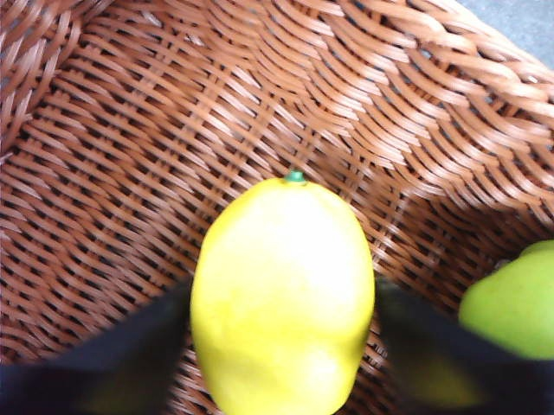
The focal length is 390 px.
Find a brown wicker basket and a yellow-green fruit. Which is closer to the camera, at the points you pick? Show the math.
Brown wicker basket: at (147, 110), depth ≈ 15.1 cm
Yellow-green fruit: at (281, 302), depth ≈ 10.4 cm
Comparison: 10.4 < 15.1
Answer: yellow-green fruit
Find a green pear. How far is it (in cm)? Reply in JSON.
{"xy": [506, 307], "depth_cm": 11.3}
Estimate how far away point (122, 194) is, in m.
0.152
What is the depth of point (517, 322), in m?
0.108
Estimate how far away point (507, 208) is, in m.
0.136
